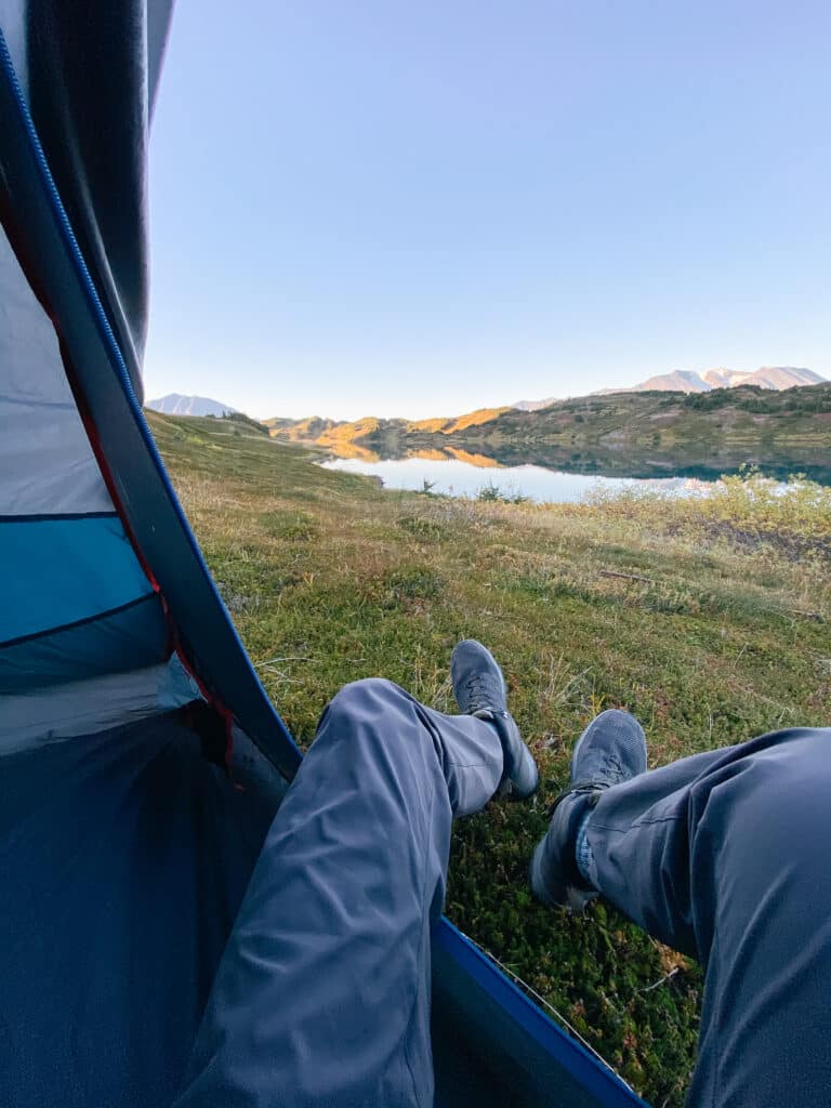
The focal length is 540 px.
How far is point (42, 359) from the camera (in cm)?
64.2
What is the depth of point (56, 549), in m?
0.655
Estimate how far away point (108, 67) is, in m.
0.626
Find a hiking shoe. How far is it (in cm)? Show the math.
Position in the image: (578, 802)
Edge pixels: (544, 902), (624, 711)
Apparent size = √((624 - 544)² + (902 - 711)²) = 207 px
Real size ≈ 25.0 cm
Distance from the camera = focal length · real size / apparent size = 540 · 25.0 / 207 = 65.2 cm
